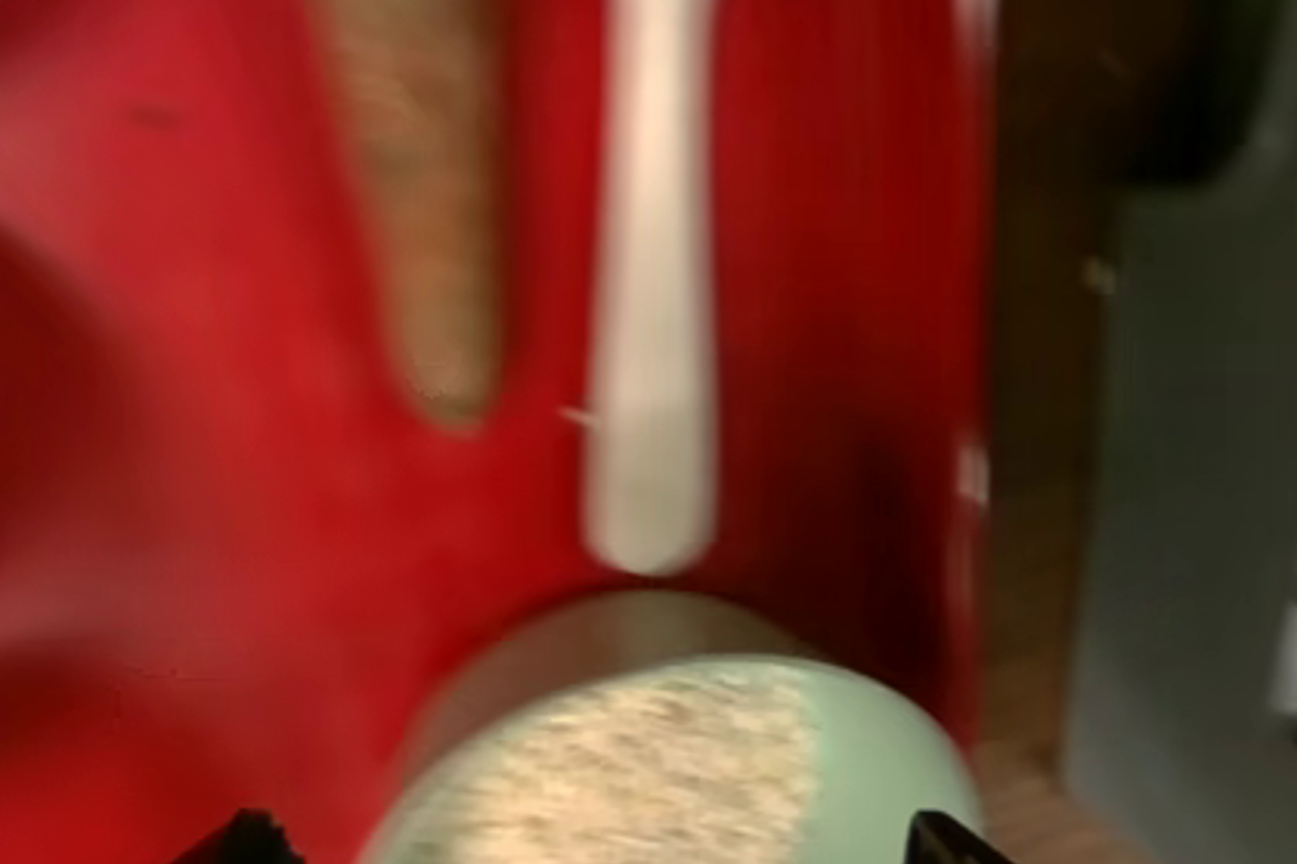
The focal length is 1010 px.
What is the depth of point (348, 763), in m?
0.207
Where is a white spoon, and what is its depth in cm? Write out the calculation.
Pixel: (651, 447)
Endpoints: (599, 258), (708, 262)
Apparent size = sqrt((708 - 599)**2 + (262 - 258)**2) = 109 px
Physical size ~ 1.9 cm
Depth = focal length * physical size / apparent size = 1010 * 1.9 / 109 = 17.6 cm
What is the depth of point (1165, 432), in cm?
20.0
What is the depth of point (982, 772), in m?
0.255
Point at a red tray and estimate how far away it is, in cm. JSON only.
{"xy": [47, 224], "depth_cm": 15.5}
